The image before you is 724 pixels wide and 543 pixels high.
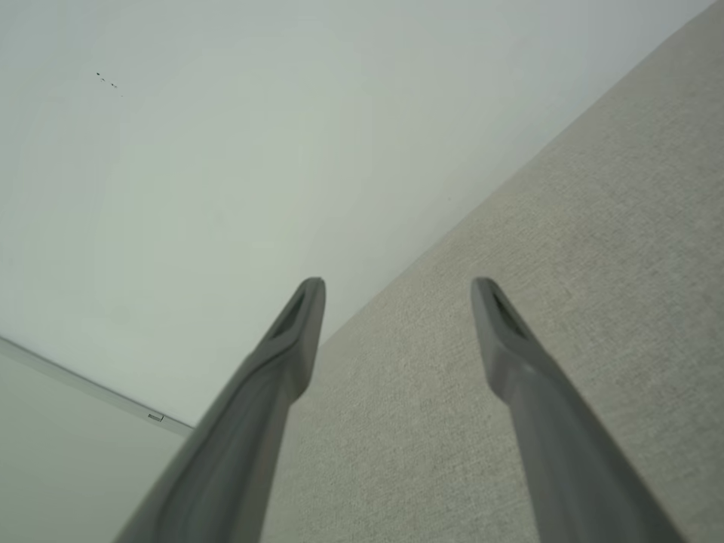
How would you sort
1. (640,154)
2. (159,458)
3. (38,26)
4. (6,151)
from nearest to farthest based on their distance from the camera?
(640,154), (38,26), (6,151), (159,458)

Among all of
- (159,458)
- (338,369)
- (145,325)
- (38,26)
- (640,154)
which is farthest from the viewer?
(159,458)

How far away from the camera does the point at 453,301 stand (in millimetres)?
341

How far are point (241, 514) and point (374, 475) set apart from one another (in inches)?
10.19

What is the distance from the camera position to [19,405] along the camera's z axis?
875mm

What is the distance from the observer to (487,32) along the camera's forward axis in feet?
1.614

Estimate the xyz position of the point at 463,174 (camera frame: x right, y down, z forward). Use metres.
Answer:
(0.170, -0.164, 0.604)

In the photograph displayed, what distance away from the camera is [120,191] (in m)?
0.695

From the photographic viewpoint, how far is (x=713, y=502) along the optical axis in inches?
5.01

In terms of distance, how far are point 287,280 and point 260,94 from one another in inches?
13.64

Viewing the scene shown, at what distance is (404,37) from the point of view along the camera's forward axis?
50.9cm

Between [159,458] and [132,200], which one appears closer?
[132,200]

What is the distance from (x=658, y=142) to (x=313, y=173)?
49.3 cm

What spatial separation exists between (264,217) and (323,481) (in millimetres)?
479

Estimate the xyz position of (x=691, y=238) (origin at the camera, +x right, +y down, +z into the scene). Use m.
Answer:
(0.189, -0.019, 0.190)

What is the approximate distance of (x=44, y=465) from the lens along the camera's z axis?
835 millimetres

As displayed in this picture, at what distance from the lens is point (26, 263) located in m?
0.810

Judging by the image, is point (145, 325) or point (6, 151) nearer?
point (6, 151)

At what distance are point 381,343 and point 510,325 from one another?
1.085ft

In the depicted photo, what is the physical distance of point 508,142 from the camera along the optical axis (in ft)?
1.863

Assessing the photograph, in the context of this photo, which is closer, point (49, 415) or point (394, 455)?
point (394, 455)

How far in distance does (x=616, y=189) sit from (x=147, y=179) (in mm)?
716

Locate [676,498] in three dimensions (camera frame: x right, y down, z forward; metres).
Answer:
(0.130, 0.095, 0.137)
